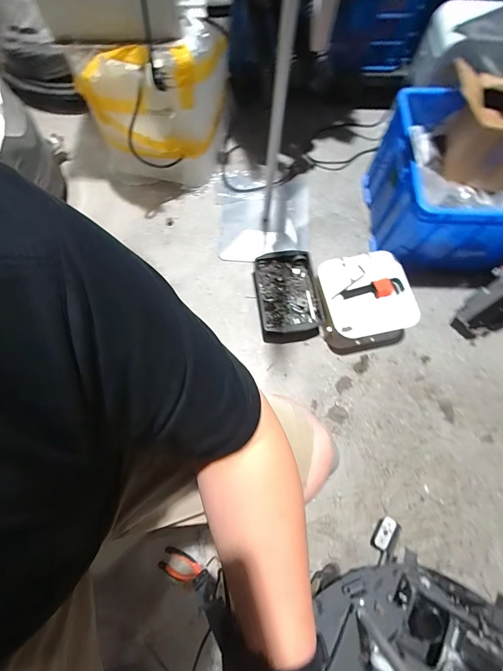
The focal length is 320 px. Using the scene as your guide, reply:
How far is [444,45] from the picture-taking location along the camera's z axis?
87.3cm

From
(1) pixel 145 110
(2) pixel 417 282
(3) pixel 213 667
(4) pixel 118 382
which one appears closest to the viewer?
(4) pixel 118 382

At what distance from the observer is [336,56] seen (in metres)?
1.034

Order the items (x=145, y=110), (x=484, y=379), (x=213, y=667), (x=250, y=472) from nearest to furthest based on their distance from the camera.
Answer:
(x=250, y=472) → (x=213, y=667) → (x=145, y=110) → (x=484, y=379)

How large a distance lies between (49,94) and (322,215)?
1.094 metres

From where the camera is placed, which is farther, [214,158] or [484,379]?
[214,158]

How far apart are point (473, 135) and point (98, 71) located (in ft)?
3.001

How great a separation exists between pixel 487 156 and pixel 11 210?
3.361 ft

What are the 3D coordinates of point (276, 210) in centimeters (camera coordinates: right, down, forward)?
(8.2, -41.0, 105.9)

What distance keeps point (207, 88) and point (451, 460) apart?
3.840 feet

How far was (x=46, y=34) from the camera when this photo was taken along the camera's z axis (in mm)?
975

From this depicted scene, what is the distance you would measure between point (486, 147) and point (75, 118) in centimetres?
137.1

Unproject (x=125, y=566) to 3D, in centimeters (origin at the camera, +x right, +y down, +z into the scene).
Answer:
(-31.2, 57.3, 80.4)

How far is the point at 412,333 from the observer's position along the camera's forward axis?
3.212 feet

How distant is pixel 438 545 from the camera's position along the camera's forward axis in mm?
810

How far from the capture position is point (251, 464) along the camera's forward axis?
290 mm

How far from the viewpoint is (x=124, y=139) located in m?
0.914

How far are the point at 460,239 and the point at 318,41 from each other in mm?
688

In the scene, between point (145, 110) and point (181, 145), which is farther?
point (181, 145)

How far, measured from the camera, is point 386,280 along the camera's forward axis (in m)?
0.904

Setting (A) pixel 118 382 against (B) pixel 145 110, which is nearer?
(A) pixel 118 382

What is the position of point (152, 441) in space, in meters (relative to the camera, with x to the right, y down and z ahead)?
(-0.065, 0.070, 0.214)

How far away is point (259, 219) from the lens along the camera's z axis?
1.058 m
